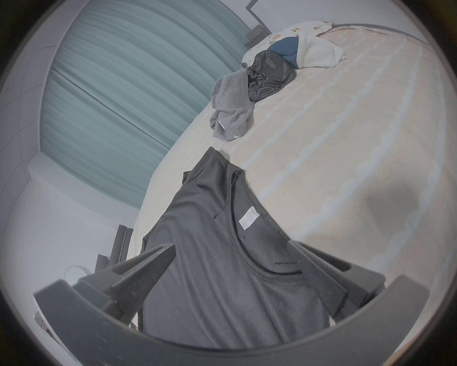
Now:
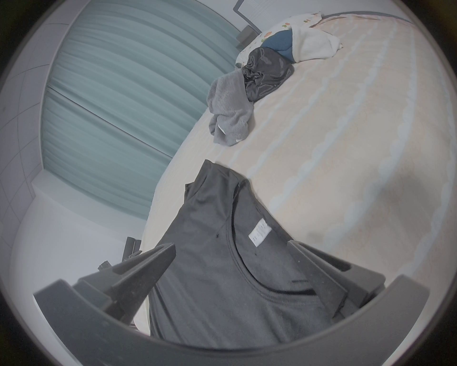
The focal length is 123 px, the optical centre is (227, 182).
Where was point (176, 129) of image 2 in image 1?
[176, 120]
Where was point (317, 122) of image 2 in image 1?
[308, 127]
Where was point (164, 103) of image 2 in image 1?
[167, 93]
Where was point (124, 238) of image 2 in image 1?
[116, 226]
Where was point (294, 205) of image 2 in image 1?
[280, 196]
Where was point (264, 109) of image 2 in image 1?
[263, 109]
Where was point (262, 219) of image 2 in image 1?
[252, 207]
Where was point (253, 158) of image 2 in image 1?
[249, 153]
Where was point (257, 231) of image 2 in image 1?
[247, 216]
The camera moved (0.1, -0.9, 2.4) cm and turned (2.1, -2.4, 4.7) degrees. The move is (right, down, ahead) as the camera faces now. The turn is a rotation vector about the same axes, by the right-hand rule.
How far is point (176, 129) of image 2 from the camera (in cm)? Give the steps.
Match in image 1: (176, 120)
Lens distortion: too large to triangulate
Estimated depth ≈ 128.2 cm
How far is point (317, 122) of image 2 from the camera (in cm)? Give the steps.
Match in image 1: (308, 127)
Lens distortion: too large to triangulate
Estimated depth ≈ 14.8 cm
